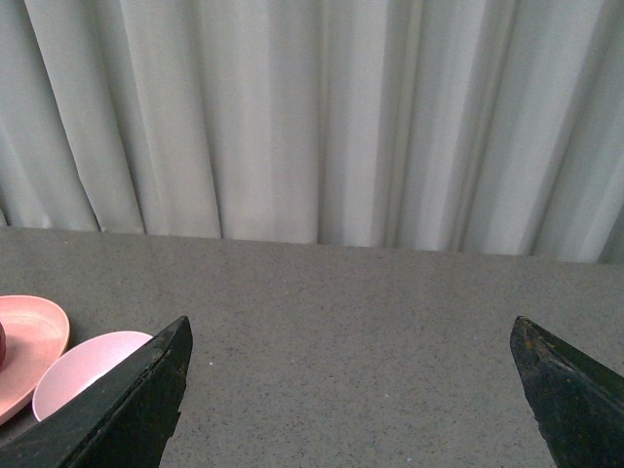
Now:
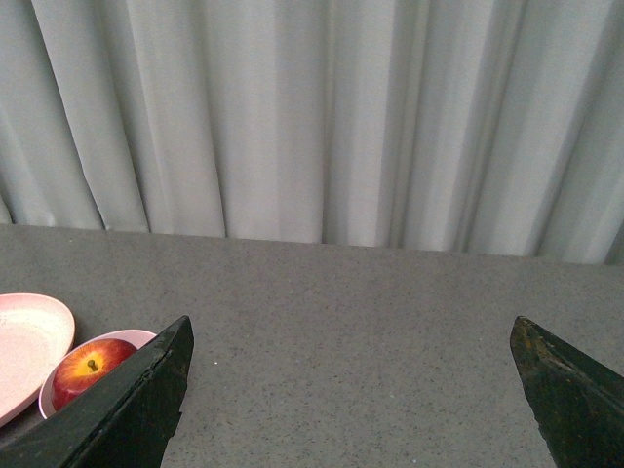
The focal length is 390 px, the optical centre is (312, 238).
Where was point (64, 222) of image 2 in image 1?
[59, 224]
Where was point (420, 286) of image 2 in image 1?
[415, 285]
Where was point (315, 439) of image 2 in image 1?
[310, 438]
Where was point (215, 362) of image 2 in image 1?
[211, 362]
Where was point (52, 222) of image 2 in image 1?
[47, 224]
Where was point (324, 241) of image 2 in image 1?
[319, 241]
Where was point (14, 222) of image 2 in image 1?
[8, 224]
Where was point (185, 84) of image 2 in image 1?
[179, 85]
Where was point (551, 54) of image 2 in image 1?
[543, 54]
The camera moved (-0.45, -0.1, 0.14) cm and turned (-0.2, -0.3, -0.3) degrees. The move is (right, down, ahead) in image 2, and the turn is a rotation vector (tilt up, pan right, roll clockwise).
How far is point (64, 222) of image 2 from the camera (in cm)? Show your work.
Match in image 1: (59, 224)
Lens distortion: small
Corrected for the turn = (59, 224) rotated by (0.2, 0.3, 0.3) degrees = (62, 221)
Shift in x = 62 - 64 = -2 px, too small to triangulate
Depth: about 72.4 cm
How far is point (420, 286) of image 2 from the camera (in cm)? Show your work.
Match in image 1: (415, 285)
Lens distortion: small
Corrected for the turn = (415, 285) rotated by (0.2, 0.3, 0.3) degrees = (417, 284)
Shift in x = 417 - 420 = -3 px, too small to triangulate
Depth: about 59.4 cm
